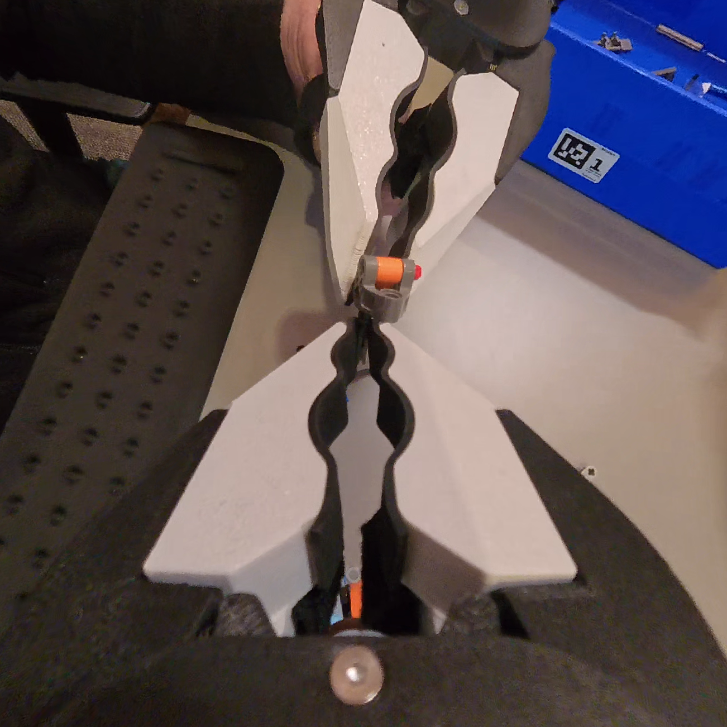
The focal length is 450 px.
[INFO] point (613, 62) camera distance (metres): 0.243
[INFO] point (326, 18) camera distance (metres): 0.146
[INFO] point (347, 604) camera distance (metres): 0.247
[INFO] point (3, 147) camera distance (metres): 0.274
